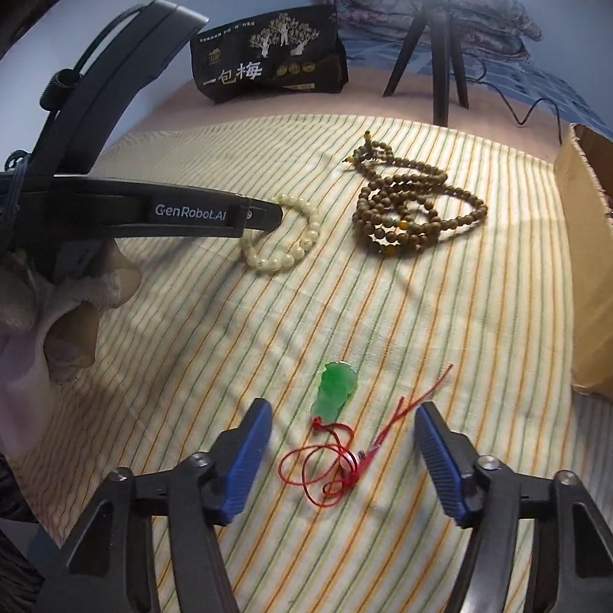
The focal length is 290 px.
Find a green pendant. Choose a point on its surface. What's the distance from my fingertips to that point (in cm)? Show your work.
Where the fingertips would meet: at (342, 407), depth: about 12.9 cm
Green pendant: at (335, 387), depth: about 13.3 cm
Forward = object depth - fingertip depth = 13.3 - 12.9 = 0.4 cm
Right of the fingertips: about -0.3 cm
Down from the fingertips: about -0.8 cm
Distance = sqrt(forward^2 + right^2 + down^2) = sqrt(0.4^2 + (-0.3)^2 + (-0.8)^2) = 0.9 cm
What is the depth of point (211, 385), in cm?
13.7
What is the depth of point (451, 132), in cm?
22.9
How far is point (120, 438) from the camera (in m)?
0.126
